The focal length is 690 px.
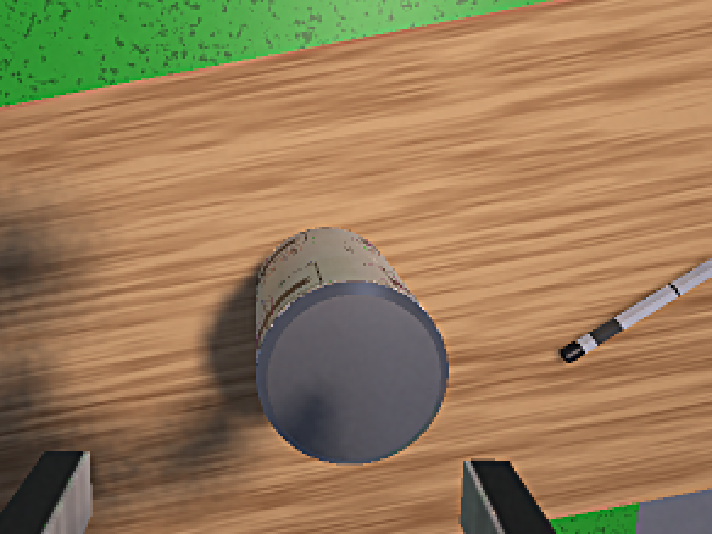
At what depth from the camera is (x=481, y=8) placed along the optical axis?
0.347m

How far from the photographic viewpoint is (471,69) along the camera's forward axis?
35.4cm

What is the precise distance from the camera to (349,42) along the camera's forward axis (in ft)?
1.118

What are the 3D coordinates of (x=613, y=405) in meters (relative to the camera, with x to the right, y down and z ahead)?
(0.140, 0.073, 0.414)

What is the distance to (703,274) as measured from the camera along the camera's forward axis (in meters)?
0.392

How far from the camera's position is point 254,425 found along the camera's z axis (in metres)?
0.387

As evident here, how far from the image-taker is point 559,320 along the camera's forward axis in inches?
15.61

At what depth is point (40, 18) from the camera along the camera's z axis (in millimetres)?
315

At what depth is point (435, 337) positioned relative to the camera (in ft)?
0.886
